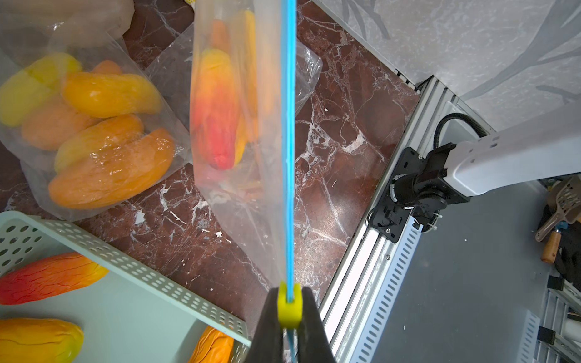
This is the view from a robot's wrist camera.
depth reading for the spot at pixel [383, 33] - 20.9 in
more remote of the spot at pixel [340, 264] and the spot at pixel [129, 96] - the spot at pixel [340, 264]
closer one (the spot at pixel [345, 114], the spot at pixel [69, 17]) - the spot at pixel [69, 17]
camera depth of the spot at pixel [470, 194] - 11.9 in
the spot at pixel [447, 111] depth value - 21.0 in
